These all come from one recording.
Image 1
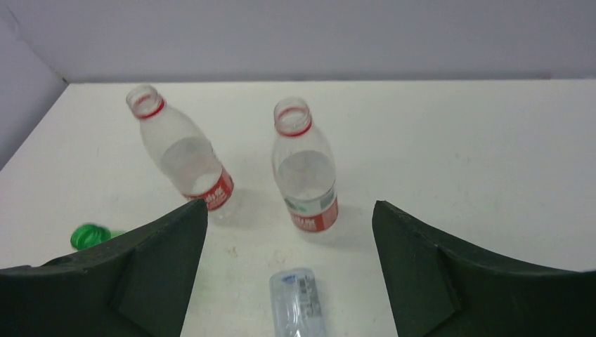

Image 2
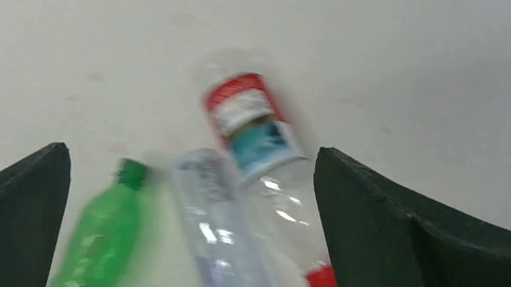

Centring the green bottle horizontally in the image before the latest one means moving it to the right.
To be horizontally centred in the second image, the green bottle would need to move right.
